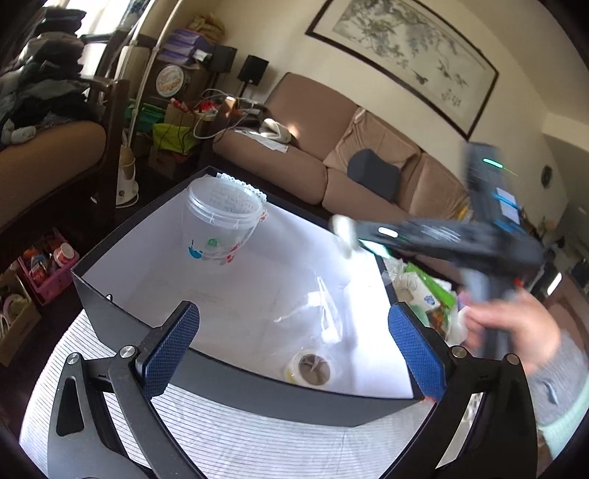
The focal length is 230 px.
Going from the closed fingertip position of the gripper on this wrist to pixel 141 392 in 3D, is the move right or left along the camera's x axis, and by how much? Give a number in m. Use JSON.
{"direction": "left", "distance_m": 0.045}

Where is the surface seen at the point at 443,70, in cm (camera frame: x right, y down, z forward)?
(132.3, -146.3, 123.1)

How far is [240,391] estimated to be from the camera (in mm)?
145

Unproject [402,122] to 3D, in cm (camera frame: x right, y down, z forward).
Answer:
(90.8, -94.9, 154.0)

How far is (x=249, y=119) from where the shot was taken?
1271 millimetres

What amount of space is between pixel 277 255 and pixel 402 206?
152.2 centimetres

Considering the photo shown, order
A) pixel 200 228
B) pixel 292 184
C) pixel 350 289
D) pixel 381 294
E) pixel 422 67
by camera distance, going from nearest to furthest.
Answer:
pixel 200 228 → pixel 381 294 → pixel 350 289 → pixel 292 184 → pixel 422 67

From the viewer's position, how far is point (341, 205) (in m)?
1.11

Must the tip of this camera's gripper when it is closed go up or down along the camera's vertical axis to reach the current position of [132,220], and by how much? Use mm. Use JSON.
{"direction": "up", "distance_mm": 52}

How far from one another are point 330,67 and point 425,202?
129.3cm

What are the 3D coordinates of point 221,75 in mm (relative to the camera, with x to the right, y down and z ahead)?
(-567, -1294, 1408)

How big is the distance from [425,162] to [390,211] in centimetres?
66.9

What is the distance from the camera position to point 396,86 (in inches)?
55.25

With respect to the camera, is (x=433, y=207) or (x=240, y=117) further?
(x=433, y=207)

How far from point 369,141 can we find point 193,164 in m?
1.16

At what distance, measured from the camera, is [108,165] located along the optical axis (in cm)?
57.8

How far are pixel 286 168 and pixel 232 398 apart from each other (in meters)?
1.02

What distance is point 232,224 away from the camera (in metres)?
0.27

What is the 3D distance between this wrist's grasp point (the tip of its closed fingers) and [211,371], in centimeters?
7.9

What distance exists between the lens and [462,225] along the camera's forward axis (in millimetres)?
124

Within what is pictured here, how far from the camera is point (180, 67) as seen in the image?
109.1cm

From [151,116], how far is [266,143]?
81.0 cm

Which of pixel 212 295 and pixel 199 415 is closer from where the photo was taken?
pixel 199 415

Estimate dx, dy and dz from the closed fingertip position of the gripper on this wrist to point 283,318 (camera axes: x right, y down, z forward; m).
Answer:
(-0.014, 0.087, 0.195)

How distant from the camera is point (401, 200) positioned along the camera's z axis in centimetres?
161.1

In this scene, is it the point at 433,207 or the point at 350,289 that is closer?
the point at 350,289

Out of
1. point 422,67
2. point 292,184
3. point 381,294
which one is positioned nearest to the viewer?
point 381,294
